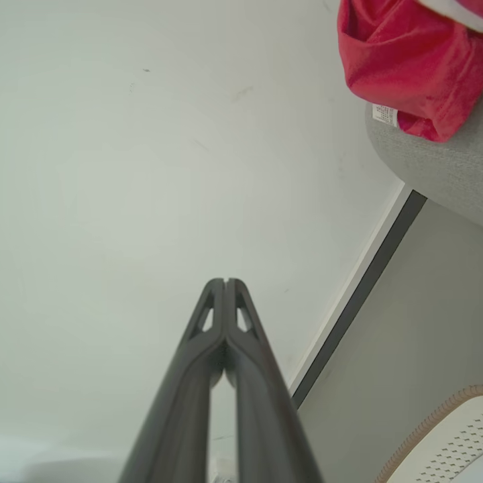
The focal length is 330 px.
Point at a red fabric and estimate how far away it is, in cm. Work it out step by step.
Location: (419, 62)
Edges: (339, 34), (478, 96)
Size in pixels = √((478 - 339)² + (96 - 34)²) = 152 px
Actual size ≈ 9.8 cm
Distance from the camera = focal length · actual size / size in pixels = 330 · 9.8 / 152 = 21.3 cm
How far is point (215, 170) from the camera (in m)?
0.614
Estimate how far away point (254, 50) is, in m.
0.526
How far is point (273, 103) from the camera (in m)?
0.567
